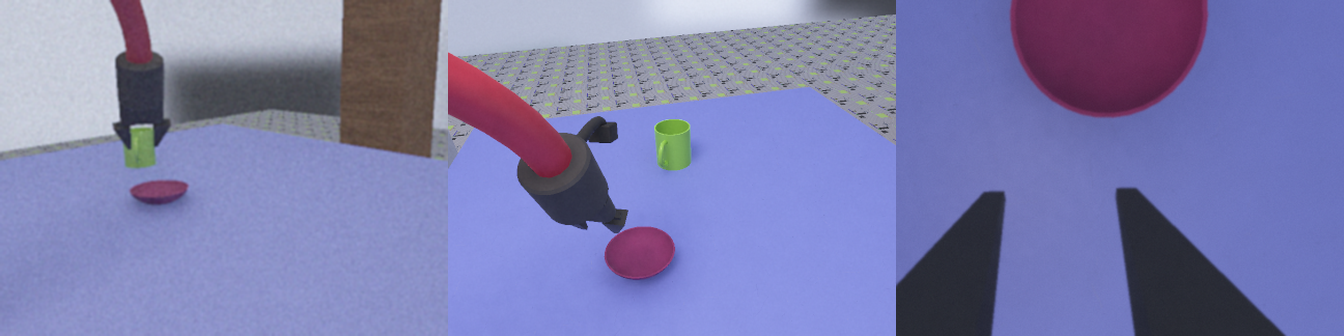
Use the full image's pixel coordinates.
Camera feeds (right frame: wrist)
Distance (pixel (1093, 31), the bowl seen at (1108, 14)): 0.014 m
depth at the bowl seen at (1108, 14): 0.201 m
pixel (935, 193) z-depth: 0.232 m
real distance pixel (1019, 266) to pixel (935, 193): 0.087 m
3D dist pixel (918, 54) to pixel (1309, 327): 0.384 m
